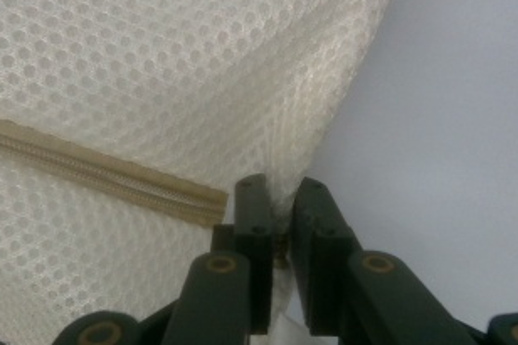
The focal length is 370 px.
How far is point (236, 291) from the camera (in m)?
0.061
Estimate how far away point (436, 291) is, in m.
0.167
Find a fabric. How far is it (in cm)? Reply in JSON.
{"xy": [182, 74], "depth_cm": 11.3}
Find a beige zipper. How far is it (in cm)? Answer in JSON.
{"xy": [150, 189], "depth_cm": 12.0}
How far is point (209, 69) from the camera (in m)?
0.112
